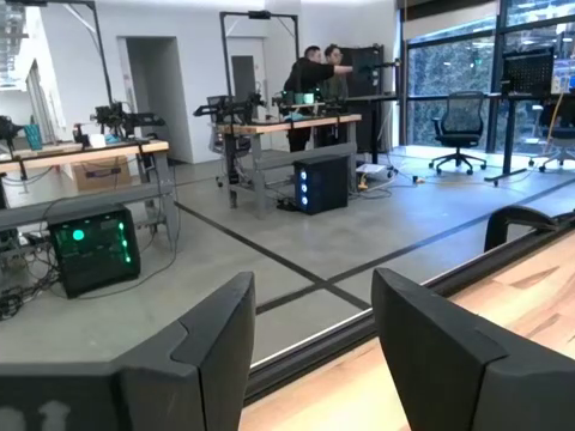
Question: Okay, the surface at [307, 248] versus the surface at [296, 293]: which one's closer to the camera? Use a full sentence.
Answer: Measured from the camera, the closer of the surface at [307, 248] and the surface at [296, 293] is the surface at [296, 293].

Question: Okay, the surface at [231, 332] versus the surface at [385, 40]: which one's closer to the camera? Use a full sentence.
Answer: Measured from the camera, the closer of the surface at [231, 332] and the surface at [385, 40] is the surface at [231, 332].

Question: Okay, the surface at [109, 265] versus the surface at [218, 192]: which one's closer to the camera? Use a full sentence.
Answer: Measured from the camera, the closer of the surface at [109, 265] and the surface at [218, 192] is the surface at [109, 265].

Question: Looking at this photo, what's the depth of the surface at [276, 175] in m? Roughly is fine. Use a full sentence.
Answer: Measured from the camera, the surface at [276, 175] is 4.0 metres away.

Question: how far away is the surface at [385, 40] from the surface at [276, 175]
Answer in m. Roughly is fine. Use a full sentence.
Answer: A string stretched from the surface at [276, 175] to the surface at [385, 40] would measure 2.9 metres.

